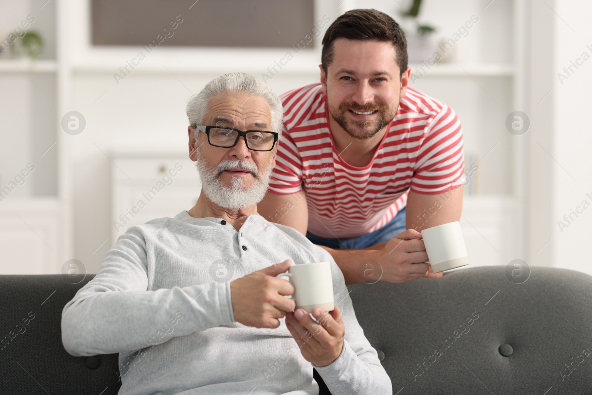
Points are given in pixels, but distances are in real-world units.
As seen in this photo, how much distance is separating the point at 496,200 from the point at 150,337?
3.15 metres

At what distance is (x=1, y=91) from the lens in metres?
3.42

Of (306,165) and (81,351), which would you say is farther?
(306,165)

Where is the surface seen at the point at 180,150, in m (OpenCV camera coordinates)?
(-0.75, -0.30, 3.33)

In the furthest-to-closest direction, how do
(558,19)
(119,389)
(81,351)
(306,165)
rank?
(558,19) → (306,165) → (119,389) → (81,351)

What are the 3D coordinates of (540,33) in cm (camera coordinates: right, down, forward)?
(171, -114, 359)

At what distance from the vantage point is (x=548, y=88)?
11.5ft

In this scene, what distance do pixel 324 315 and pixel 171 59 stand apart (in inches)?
115

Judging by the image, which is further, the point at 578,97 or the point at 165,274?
the point at 578,97

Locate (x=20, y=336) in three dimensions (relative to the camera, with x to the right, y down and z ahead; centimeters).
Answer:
(-71, 36, 132)

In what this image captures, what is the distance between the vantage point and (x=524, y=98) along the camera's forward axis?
3.75 meters

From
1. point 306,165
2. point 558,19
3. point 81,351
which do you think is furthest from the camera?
point 558,19

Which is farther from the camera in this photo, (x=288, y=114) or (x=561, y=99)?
(x=561, y=99)

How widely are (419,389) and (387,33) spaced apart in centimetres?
102

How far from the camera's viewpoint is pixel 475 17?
154 inches

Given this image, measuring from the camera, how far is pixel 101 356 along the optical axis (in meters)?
1.33

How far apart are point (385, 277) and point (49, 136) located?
2857 mm

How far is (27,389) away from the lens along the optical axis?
1285 mm

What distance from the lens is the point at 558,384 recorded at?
1.35 metres

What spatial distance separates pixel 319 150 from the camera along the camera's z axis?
1.70m

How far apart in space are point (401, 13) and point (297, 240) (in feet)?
9.37

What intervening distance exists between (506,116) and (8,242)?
358cm

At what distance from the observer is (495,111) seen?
3924mm
